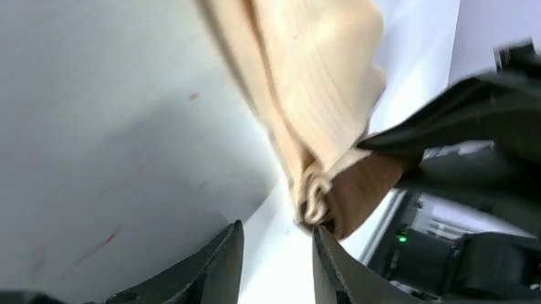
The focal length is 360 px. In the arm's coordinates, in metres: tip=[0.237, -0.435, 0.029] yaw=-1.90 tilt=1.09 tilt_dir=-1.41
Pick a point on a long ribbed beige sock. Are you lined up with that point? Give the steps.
Long ribbed beige sock: at (298, 29)
Spot straight below the gripper: (245, 221)
Offset right in the picture ≈ 0.028 m
Offset up in the picture ≈ 0.077 m
Picture right, in the arm's axes = (cos(yaw), sin(yaw)) = (cos(-1.90), sin(-1.90)) = (-0.323, -0.946)
Picture up, in the arm's axes = (-sin(yaw), cos(yaw)) = (0.946, -0.323)
Move = offset right × picture right + offset up × picture up = 0.028 × (-0.323, -0.946) + 0.077 × (0.946, -0.323) = (0.064, -0.051) m
Goal = tip + move = (0.237, -0.435) + (0.064, -0.051) = (0.301, -0.486) m
Length of the move = √(0.064² + (-0.051)²) = 0.082 m
Lined up (within 0.02 m)? 0.082 ≥ 0.02, so no
